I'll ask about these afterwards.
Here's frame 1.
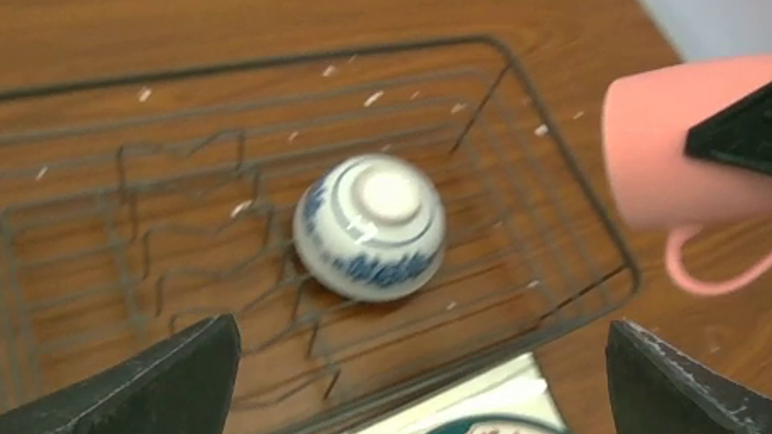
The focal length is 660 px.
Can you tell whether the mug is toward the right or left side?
right
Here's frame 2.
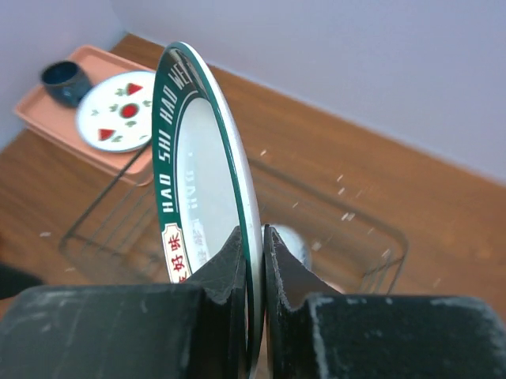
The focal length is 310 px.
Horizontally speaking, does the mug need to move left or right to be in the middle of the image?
right
